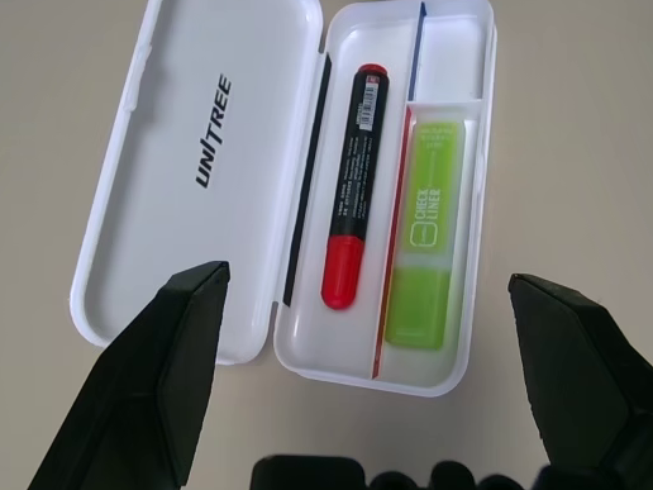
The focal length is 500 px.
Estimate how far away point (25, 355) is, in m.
0.291
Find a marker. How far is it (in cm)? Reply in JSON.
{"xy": [370, 84], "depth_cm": 24.7}
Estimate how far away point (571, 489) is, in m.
0.063
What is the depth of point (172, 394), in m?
0.083
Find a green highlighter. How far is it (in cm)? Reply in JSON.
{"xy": [424, 257], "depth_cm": 22.0}
